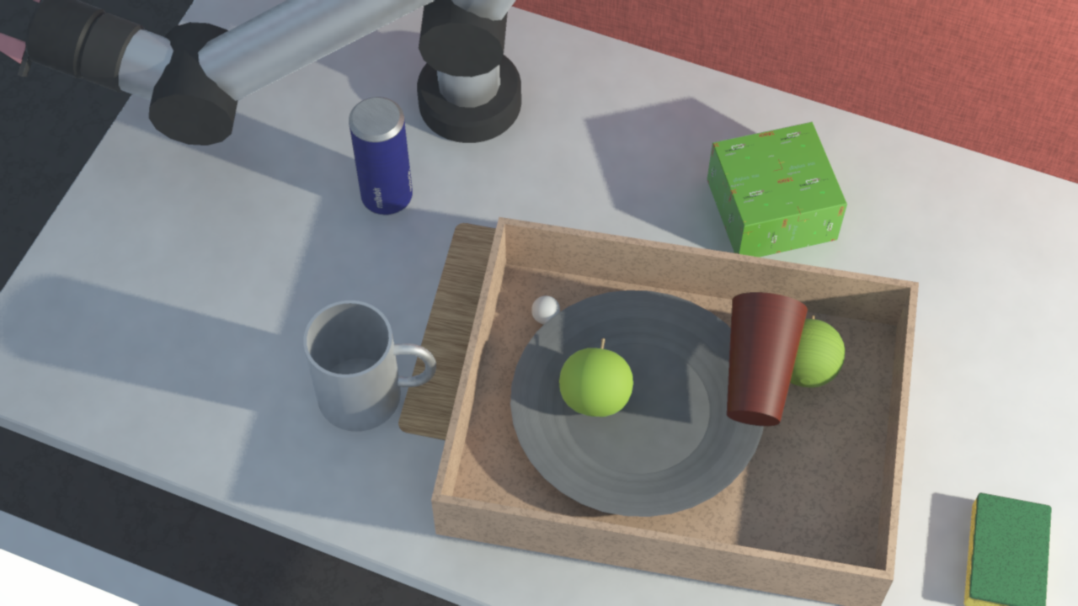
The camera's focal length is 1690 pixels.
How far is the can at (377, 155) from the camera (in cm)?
162.7
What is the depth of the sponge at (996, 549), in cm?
149.7
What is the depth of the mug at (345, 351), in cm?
163.5
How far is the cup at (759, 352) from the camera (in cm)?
151.2
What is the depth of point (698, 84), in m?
1.79
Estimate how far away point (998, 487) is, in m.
1.56
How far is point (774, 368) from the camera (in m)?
1.50
